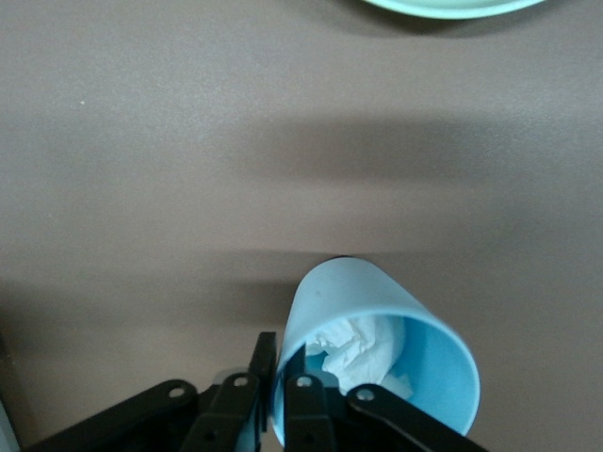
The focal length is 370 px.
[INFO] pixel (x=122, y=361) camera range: 0.225 meters
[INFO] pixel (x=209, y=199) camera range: 0.197 meters
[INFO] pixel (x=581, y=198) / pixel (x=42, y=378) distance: 0.335 meters
